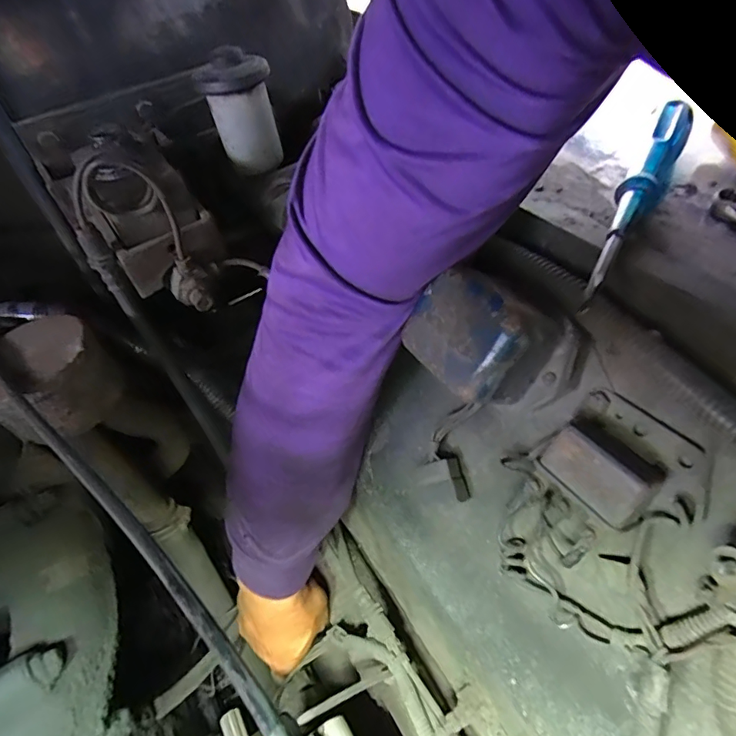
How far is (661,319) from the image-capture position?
23.4 centimetres

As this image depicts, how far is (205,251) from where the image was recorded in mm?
360

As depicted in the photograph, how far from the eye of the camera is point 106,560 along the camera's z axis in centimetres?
35.1

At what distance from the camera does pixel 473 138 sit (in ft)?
0.647

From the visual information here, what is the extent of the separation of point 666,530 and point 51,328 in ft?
1.316

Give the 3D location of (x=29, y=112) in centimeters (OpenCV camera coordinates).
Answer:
(-28.6, -21.6, 40.7)

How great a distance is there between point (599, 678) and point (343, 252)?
0.839ft

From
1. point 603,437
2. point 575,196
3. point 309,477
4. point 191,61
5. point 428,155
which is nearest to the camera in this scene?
point 428,155

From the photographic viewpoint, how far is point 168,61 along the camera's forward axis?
448 millimetres

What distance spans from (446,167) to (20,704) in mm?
359

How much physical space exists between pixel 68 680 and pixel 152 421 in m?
0.212

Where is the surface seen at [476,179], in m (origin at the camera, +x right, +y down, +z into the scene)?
(0.048, -0.083, 0.212)

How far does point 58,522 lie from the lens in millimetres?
353

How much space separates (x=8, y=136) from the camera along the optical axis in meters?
0.425

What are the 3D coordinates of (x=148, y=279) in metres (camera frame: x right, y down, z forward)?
(-0.160, -0.065, 0.351)

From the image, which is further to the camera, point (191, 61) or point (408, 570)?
point (191, 61)

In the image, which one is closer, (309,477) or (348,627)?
(309,477)

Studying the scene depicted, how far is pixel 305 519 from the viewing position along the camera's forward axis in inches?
14.01

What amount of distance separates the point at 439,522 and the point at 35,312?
347 mm

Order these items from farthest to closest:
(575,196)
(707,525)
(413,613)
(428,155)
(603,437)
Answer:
(413,613) → (575,196) → (603,437) → (707,525) → (428,155)

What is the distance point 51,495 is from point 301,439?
0.201 meters

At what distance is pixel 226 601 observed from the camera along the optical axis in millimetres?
526
